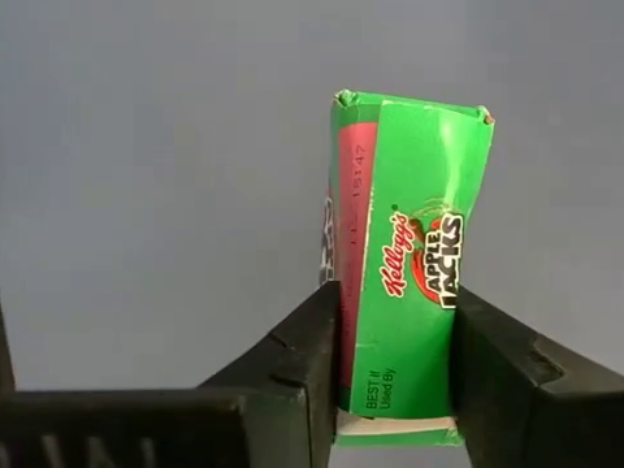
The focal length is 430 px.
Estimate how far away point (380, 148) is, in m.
0.092
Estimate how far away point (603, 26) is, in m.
0.278
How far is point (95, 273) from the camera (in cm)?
24.7
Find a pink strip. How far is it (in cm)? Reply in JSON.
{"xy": [356, 135], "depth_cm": 9.4}
